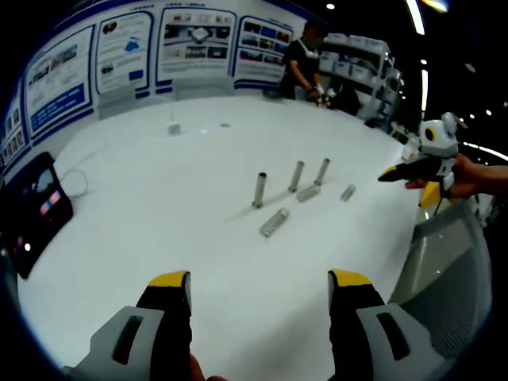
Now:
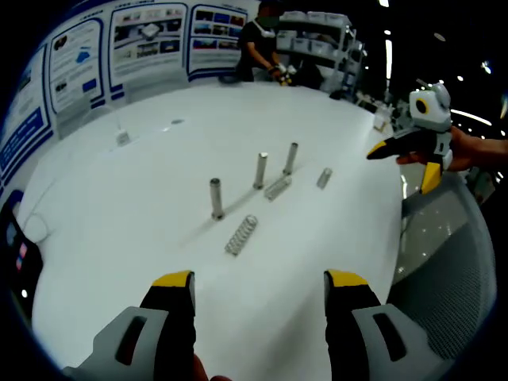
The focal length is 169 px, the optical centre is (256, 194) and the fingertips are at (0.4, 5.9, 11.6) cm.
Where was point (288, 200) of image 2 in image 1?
[315, 205]
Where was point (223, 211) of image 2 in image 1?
[262, 202]
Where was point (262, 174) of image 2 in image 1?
[297, 179]
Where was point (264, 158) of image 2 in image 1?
[302, 165]
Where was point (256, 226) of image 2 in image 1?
[288, 219]
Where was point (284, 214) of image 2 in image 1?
[311, 215]
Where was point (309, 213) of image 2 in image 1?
[331, 218]
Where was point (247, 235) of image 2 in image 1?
[280, 224]
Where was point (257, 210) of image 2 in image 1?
[290, 207]
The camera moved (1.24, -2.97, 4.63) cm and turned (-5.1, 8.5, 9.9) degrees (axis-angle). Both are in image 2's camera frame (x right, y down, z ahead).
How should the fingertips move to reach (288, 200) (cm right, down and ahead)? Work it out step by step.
Match in image 1: (315, 205)
Lens distortion: small
Without the rotation = (315, 205) rotated by (5.1, -8.5, -9.9) degrees = (288, 182)
Disparity in y = 182 - 200 = -18 px
Pixels from centre = 182 - 194 = -12 px
Depth = (focal length * move down - pixels from centre * move ahead) / disparity = (169 * (-2.97) - (-12) * 4.63) / (-18) = (-501.93 - (-55.56)) / (-18) = -446.37 / (-18) = 24.8 cm
Right of the camera = (x - centre x) * depth / focal length = (288 - 256) * 24.8 / 169 = 4.7 cm
Down from the camera = (y - centre y) * depth / focal length = (200 - 194) * 24.8 / 169 = 0.9 cm
Offset = (right, down, depth) - fingertips = (4.7, 0.9, 24.8) - (0.4, 5.9, 11.6) = (4.3, -5.0, 13.2) cm
Between the fingers? no
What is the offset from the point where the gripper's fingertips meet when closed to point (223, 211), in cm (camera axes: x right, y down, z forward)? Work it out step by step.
Match in image 1: (262, 202)
Lens distortion: small
Without the rotation = (262, 202) rotated by (5.1, -8.5, -9.9) degrees = (237, 188)
Disparity in y = 188 - 211 = -23 px
Pixels from centre = 188 - 194 = -6 px
Depth = (focal length * move down - pixels from centre * move ahead) / disparity = (169 * (-2.97) - (-6) * 4.63) / (-23) = (-501.93 - (-27.78)) / (-23) = -474.15 / (-23) = 20.6 cm
Right of the camera = (x - centre x) * depth / focal length = (223 - 256) * 20.6 / 169 = -4.0 cm
Down from the camera = (y - centre y) * depth / focal length = (211 - 194) * 20.6 / 169 = 2.1 cm
Offset = (right, down, depth) - fingertips = (-4.0, 2.1, 20.6) - (0.4, 5.9, 11.6) = (-4.4, -3.8, 9.0) cm
Between the fingers? no
